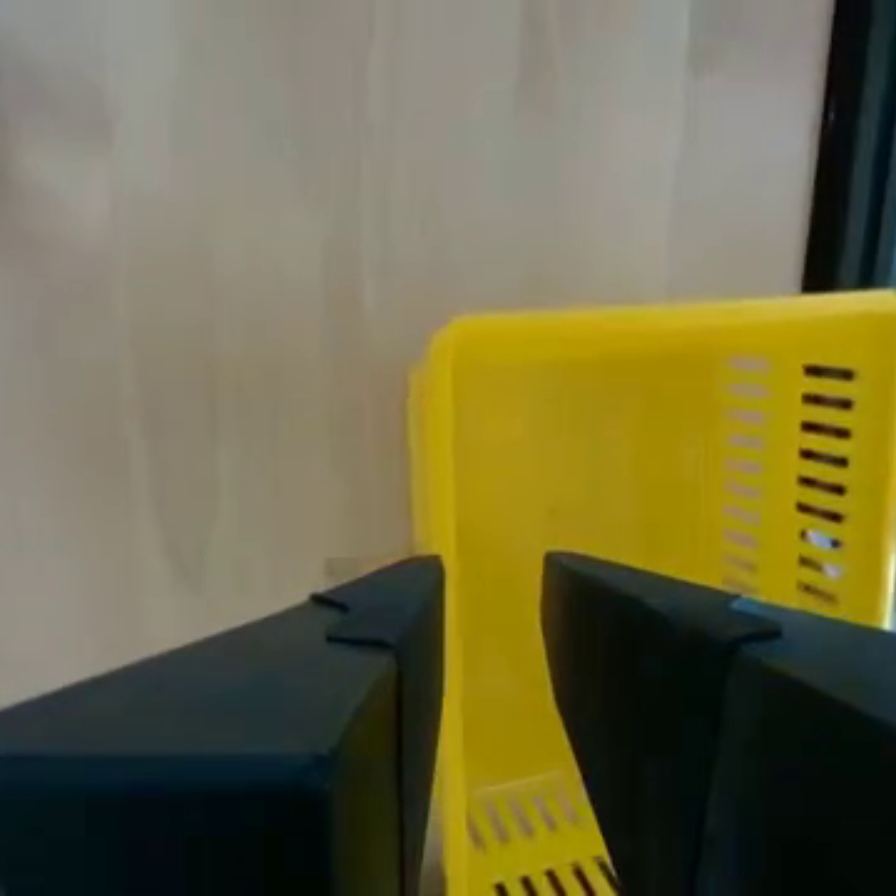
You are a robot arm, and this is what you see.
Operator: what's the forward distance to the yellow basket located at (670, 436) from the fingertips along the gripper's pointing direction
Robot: Roughly 137 millimeters.
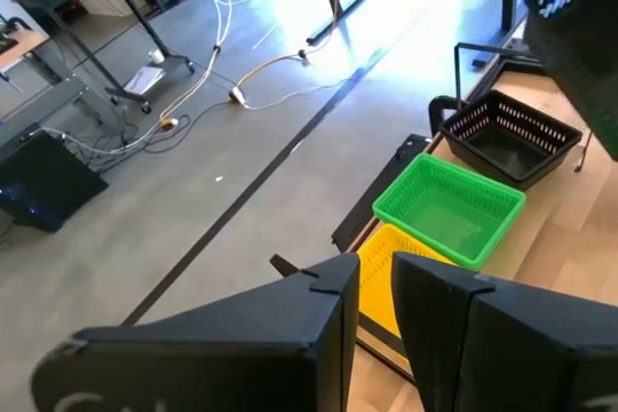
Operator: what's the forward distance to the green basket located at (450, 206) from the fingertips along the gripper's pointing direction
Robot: Roughly 406 millimeters.
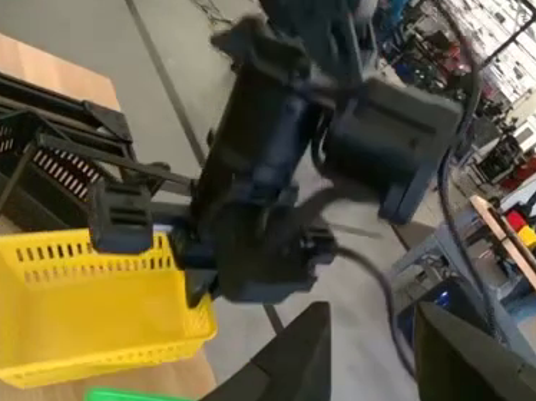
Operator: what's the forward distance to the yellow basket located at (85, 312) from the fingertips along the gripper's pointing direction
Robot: Roughly 270 millimeters.
